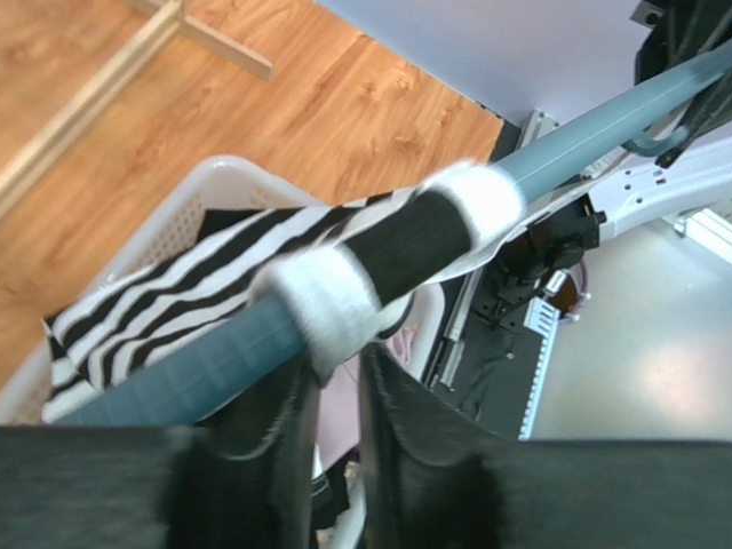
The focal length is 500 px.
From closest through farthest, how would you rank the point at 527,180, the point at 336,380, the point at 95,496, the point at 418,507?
the point at 95,496 → the point at 418,507 → the point at 527,180 → the point at 336,380

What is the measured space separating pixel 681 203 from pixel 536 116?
0.358 metres

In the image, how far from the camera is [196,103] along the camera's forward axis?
0.597 meters

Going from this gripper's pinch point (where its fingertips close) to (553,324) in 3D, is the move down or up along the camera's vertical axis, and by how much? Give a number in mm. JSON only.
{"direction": "down", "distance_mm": 44}

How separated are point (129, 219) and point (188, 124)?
0.147m

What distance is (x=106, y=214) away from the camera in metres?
0.500

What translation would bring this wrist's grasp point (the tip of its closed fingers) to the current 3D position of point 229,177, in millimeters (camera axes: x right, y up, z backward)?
(-120, 110, -307)

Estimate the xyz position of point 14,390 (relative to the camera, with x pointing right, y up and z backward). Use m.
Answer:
(-0.237, -0.078, -0.318)

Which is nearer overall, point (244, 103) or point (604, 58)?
point (244, 103)

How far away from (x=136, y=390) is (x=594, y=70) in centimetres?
82.2

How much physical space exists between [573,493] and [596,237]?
563 millimetres

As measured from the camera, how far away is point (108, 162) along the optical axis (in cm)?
52.4

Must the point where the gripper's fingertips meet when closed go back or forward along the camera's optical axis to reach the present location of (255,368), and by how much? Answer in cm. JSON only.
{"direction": "back", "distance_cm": 4.2}

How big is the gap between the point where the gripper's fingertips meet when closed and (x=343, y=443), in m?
0.210

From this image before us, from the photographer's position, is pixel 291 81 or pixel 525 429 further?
pixel 291 81

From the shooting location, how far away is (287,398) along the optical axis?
8.9 centimetres

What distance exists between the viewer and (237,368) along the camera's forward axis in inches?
4.17

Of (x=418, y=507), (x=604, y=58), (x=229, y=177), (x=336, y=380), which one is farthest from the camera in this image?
(x=604, y=58)

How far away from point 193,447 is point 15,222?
0.545 meters

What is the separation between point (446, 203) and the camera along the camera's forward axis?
12.1 cm

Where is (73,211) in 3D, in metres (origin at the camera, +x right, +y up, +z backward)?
(-0.299, 0.065, -0.489)

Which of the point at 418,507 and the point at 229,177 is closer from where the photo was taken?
the point at 418,507

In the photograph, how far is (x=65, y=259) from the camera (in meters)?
0.467

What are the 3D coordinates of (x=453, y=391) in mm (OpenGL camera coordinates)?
(97, -131, -555)

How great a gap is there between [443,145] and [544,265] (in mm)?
241

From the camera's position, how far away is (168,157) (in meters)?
0.552

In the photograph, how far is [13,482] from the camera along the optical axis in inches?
1.20
